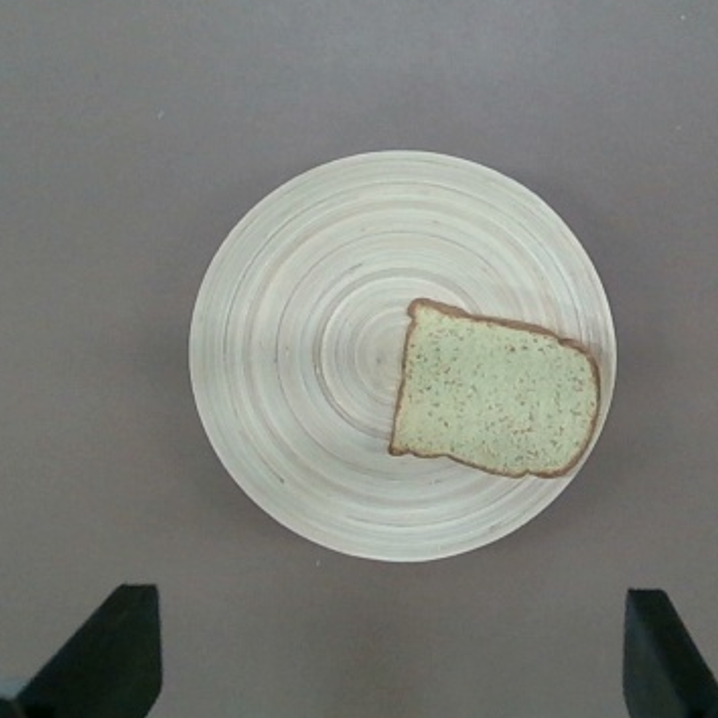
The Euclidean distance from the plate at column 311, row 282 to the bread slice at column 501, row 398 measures 157 mm.
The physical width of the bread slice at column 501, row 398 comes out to 137 mm.
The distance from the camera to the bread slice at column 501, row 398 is 549 mm.
